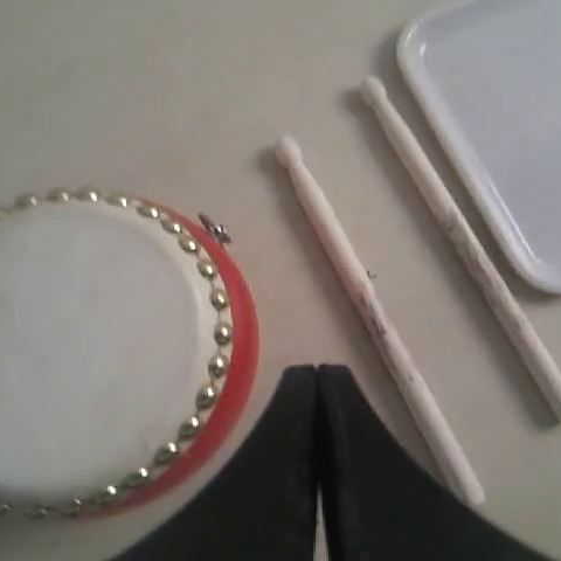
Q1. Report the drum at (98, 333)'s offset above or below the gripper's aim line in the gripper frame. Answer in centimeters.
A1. Move 2.7 cm down.

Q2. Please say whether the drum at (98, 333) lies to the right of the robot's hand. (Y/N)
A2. N

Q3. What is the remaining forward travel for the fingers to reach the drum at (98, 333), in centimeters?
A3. 8.1 cm or so.

